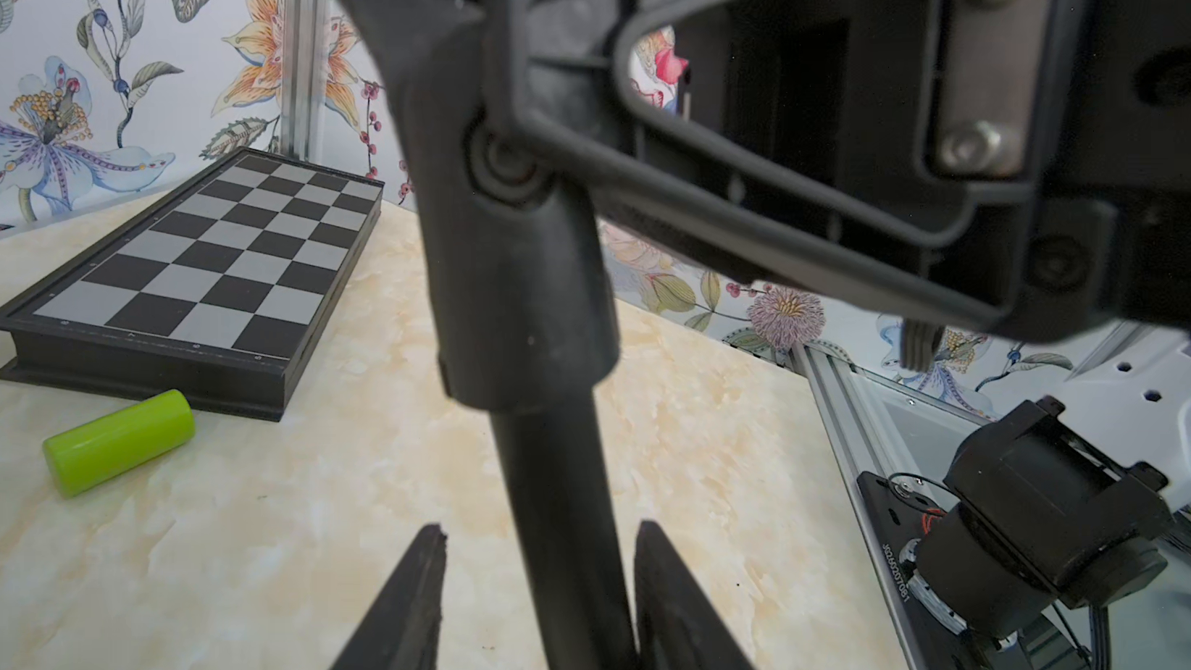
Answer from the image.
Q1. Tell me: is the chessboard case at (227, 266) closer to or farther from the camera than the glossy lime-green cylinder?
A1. Farther

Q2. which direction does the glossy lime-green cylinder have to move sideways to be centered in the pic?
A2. Right

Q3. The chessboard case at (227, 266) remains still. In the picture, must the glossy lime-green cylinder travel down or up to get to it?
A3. Up

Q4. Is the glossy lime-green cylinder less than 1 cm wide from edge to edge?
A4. No

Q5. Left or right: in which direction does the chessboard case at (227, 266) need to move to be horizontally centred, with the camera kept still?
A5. Right

